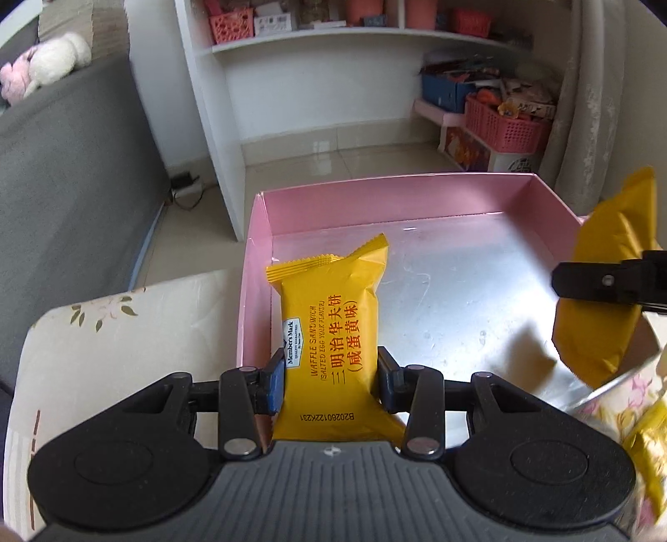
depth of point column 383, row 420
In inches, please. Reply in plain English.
The estimated depth of point column 383, row 420 from the camera is 4.3 inches.
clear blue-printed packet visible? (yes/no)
no
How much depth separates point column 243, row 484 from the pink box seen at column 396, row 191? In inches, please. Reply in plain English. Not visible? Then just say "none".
From the viewpoint, the pink box seen at column 396, row 191 is farther than point column 243, row 484 by approximately 7.3 inches.
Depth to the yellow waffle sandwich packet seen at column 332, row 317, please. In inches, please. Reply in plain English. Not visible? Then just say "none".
Relative to the camera, the yellow waffle sandwich packet seen at column 332, row 317 sits at a depth of 4.9 inches.
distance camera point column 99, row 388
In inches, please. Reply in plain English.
The photo places point column 99, row 388 at a depth of 6.7 inches.
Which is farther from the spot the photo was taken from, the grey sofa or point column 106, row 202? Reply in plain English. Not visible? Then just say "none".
Out of the grey sofa and point column 106, row 202, the one further from the camera is point column 106, row 202.
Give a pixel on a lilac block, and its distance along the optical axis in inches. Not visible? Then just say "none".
none
